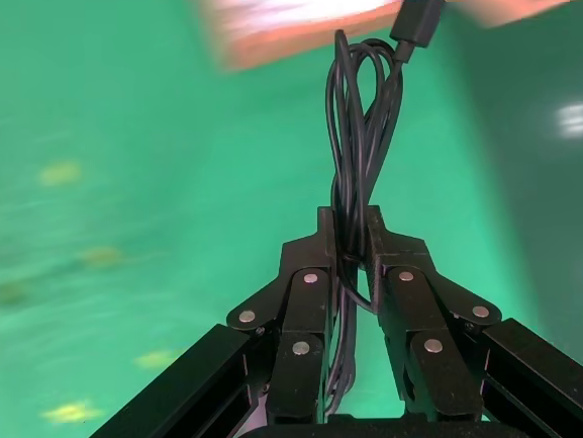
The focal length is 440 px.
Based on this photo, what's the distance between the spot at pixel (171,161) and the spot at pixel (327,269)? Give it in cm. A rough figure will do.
My estimate is 24 centimetres.

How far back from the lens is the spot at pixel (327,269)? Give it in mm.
117 millimetres.

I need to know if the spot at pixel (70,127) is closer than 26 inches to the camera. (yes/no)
Yes.

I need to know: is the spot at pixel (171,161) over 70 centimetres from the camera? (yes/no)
No.

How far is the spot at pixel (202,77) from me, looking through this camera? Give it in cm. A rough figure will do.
Estimated at 34 centimetres.

